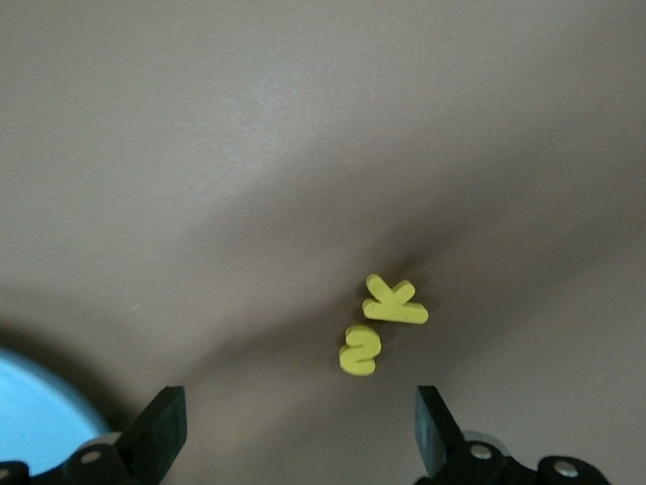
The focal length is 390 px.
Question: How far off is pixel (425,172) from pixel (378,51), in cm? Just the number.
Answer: 6.2

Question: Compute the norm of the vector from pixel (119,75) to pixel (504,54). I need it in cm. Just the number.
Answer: 18.3

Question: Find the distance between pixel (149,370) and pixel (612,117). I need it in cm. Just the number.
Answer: 27.2

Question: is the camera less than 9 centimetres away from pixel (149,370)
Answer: No.

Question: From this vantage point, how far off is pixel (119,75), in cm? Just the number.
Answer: 18.2

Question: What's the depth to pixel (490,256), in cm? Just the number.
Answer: 20.5

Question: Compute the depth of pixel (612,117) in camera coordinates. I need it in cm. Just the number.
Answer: 19.4

